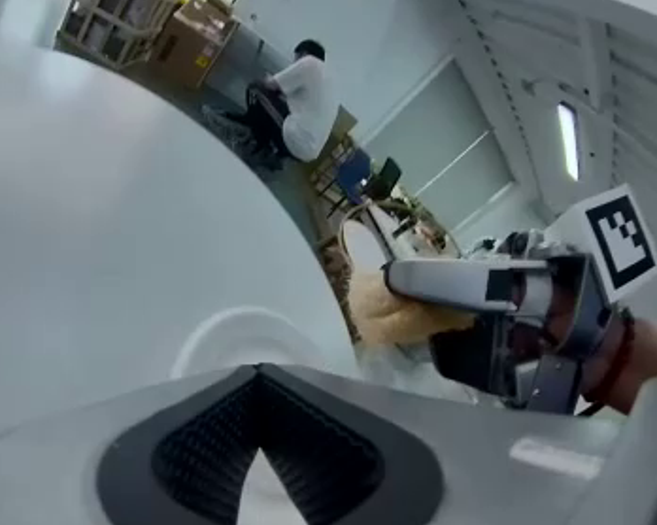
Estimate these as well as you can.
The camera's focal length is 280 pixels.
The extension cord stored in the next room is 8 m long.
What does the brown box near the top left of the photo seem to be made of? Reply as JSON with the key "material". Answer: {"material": "cardboard"}
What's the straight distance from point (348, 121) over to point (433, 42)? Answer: 151 centimeters
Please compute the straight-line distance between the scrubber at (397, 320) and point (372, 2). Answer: 368 centimeters
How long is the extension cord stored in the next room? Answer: The extension cord is 8 m long.
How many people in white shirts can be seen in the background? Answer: There is one person in a white shirt in the background.
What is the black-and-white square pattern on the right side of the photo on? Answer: On a white block
